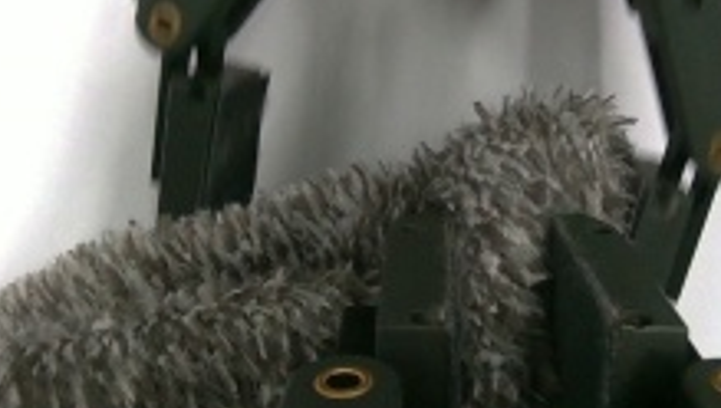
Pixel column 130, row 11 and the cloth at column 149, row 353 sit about 109mm from each other.
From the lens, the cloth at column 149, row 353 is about 88mm away.
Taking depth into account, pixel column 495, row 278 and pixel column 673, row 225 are 40mm apart.
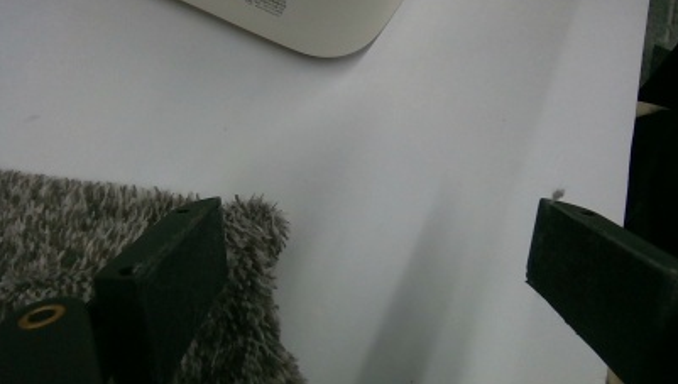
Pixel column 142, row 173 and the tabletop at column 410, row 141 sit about 118mm from each other.
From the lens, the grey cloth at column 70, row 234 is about 121mm away.
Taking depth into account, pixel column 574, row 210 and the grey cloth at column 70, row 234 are 148mm apart.
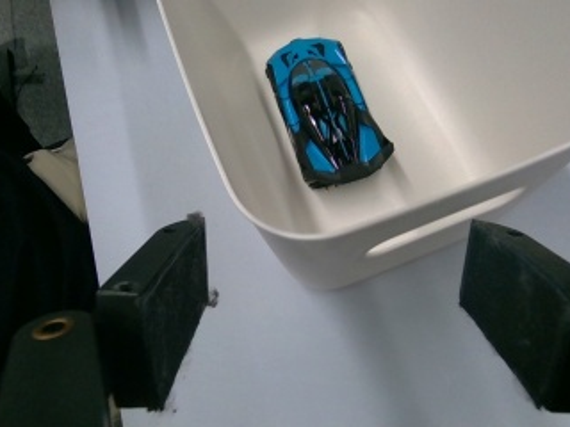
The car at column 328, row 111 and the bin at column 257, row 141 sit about 73mm from each other.
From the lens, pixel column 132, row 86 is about 374mm away.
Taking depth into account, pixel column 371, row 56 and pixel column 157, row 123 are 205mm apart.
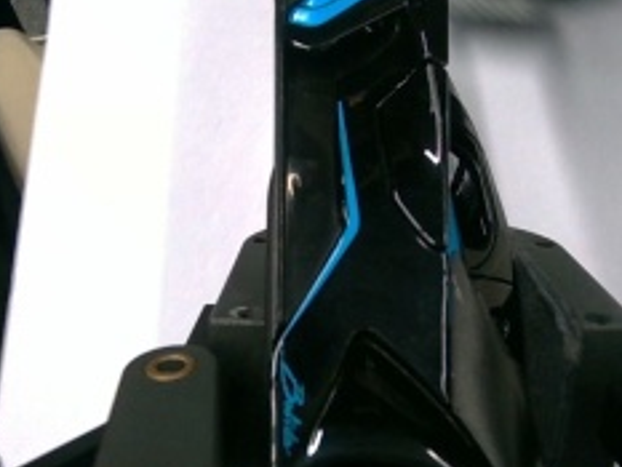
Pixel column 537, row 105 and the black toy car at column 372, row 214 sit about 94mm from each other.
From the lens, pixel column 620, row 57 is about 150mm away.
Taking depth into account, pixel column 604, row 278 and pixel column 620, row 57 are 63mm apart.
